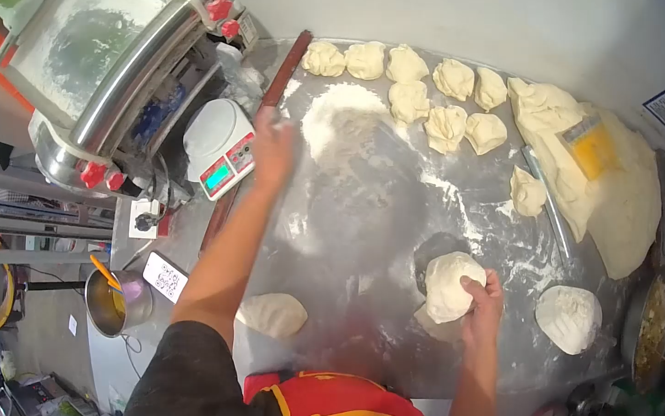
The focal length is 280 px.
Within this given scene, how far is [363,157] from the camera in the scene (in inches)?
21.70

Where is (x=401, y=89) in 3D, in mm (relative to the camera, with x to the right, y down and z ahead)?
(138, -238, 518)

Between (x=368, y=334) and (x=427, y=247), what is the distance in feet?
0.674

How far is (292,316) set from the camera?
49.4 centimetres

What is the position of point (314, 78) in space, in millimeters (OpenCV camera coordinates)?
(-39, -294, 591)

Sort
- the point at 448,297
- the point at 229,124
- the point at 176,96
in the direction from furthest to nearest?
the point at 229,124, the point at 176,96, the point at 448,297

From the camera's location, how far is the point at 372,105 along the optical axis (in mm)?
561

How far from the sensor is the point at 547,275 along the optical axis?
501 mm

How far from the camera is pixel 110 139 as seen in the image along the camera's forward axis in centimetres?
31.2

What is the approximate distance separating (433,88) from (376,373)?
2.038 feet

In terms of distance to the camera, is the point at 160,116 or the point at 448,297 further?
the point at 160,116

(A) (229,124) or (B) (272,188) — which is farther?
(A) (229,124)

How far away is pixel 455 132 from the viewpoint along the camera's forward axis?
1.656 feet

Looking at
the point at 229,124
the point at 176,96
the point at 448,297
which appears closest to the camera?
the point at 448,297

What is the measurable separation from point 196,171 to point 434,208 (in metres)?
0.484

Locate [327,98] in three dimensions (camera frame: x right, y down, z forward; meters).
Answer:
(-0.010, -0.234, 0.572)

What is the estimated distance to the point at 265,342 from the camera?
493 mm

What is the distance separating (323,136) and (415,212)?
0.769 ft

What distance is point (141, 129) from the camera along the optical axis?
445 millimetres

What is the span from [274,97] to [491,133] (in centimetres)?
46.1

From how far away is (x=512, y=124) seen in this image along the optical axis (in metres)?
0.545

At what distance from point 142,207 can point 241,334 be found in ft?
1.146
